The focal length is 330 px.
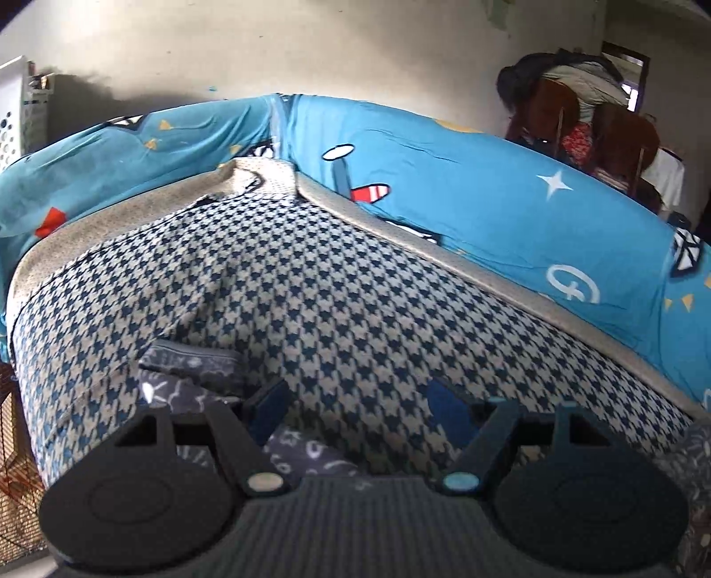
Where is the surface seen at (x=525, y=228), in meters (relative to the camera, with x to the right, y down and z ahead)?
(0.209, -0.102, 0.385)

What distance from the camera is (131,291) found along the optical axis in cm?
30.7

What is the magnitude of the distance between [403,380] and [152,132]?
0.498 m

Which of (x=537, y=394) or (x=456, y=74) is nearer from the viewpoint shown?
(x=537, y=394)

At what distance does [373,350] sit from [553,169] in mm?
327

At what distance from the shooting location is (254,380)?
0.265m

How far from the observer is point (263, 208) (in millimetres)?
491

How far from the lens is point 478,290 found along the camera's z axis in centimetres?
39.8

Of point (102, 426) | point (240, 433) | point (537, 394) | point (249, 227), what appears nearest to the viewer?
point (240, 433)

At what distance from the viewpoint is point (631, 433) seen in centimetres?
23.8

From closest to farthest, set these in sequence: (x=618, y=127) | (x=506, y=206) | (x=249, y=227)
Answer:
(x=506, y=206), (x=249, y=227), (x=618, y=127)

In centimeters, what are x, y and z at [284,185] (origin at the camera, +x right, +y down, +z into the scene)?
(-13.5, -20.9, 53.0)

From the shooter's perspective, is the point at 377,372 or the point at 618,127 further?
the point at 618,127

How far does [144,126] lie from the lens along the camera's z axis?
1.206 feet

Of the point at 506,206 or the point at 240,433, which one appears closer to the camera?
the point at 240,433

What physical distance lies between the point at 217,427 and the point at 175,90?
932 millimetres

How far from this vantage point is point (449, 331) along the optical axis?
334 millimetres

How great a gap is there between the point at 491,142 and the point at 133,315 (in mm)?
492

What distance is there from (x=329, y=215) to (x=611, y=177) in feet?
5.017

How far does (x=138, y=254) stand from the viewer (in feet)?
1.173

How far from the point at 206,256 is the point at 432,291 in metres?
0.278

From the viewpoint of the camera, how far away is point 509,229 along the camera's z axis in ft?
1.303

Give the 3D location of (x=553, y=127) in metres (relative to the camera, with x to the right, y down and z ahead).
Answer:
(0.932, -0.881, 1.253)
